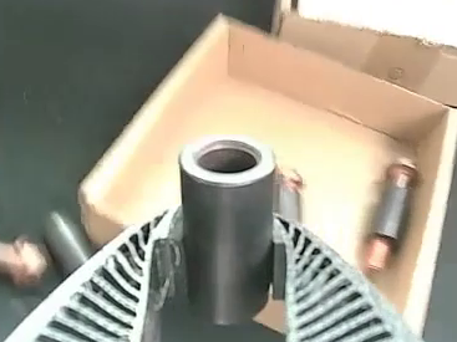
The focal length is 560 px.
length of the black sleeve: 4.1cm
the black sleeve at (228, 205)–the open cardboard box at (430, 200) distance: 20.6cm
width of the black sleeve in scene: 1.8cm
